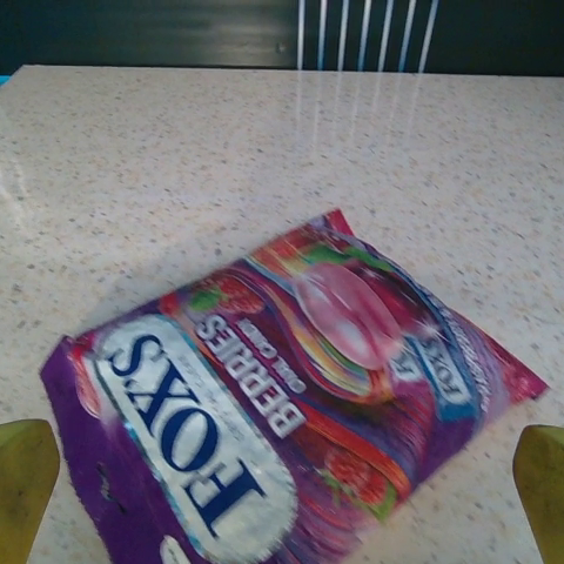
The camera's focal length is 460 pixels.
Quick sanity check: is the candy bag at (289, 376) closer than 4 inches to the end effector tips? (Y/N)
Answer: Y
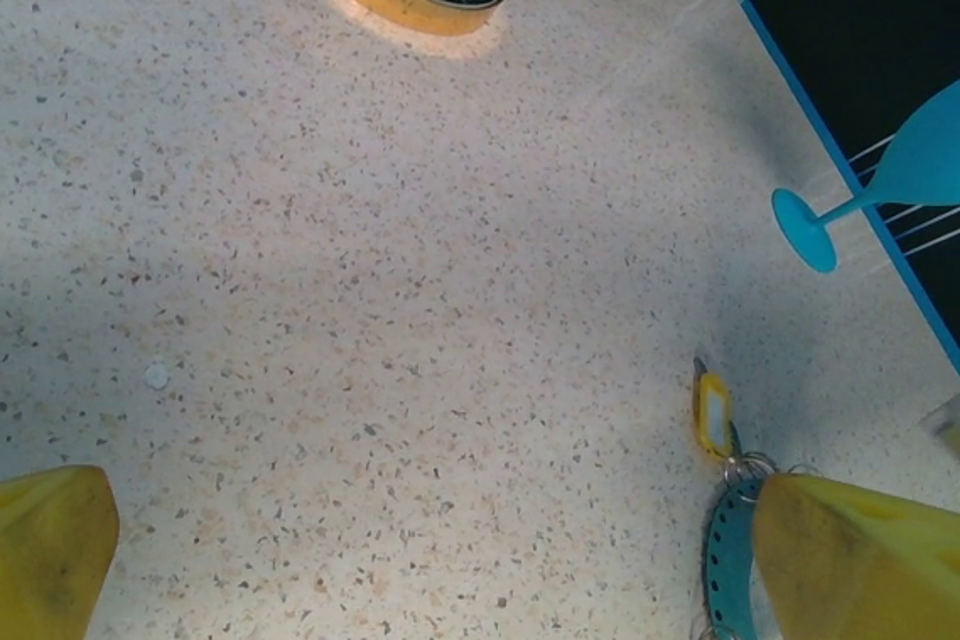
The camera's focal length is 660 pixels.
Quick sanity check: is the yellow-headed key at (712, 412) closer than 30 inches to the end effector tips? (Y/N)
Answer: Y
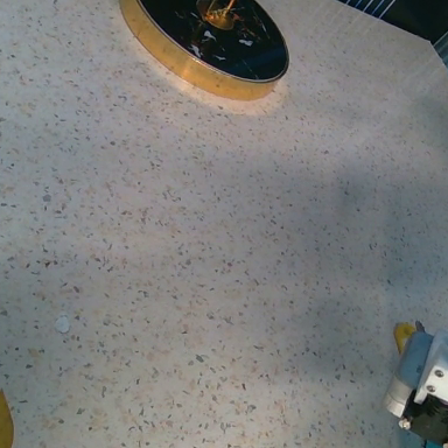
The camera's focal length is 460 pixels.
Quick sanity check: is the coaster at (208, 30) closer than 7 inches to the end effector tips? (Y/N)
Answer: N
